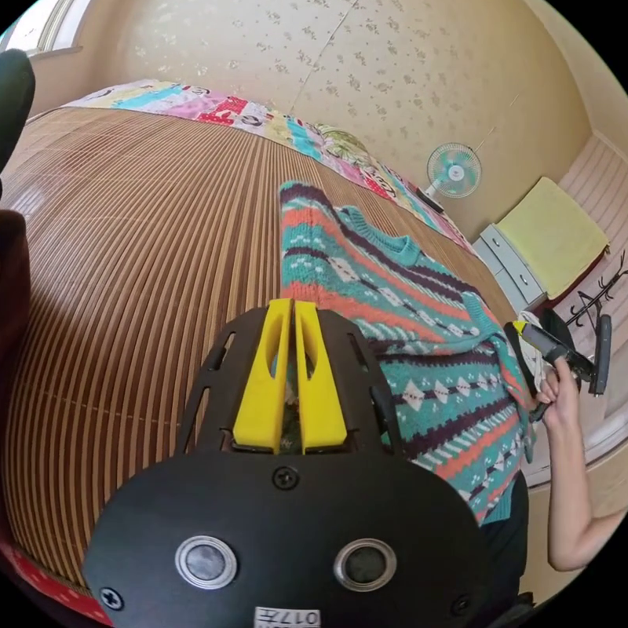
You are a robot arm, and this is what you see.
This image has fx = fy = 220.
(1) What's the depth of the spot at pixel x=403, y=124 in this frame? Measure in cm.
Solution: 119.4 centimetres
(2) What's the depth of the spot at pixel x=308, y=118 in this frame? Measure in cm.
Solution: 112.7 centimetres
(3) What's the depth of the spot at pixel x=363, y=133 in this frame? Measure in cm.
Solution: 125.8 centimetres
